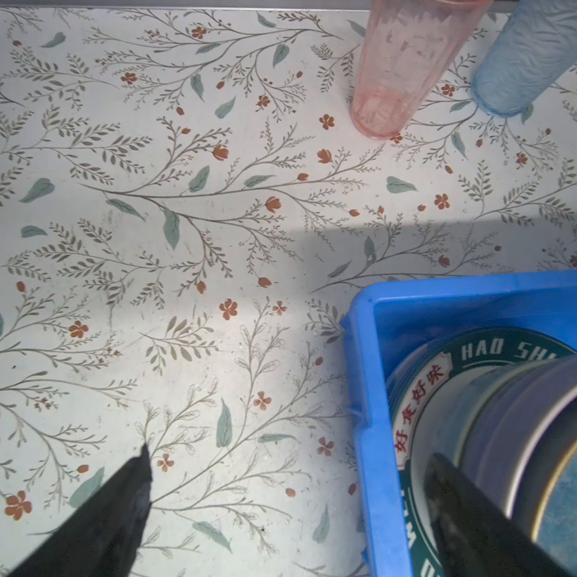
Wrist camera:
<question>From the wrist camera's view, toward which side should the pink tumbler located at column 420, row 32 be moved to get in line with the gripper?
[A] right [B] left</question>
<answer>[B] left</answer>
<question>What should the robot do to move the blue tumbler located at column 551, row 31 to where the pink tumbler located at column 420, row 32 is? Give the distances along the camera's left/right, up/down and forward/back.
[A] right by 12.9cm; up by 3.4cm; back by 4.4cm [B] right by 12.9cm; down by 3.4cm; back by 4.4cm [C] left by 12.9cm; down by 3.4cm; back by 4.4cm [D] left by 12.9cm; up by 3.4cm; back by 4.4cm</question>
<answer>[C] left by 12.9cm; down by 3.4cm; back by 4.4cm</answer>
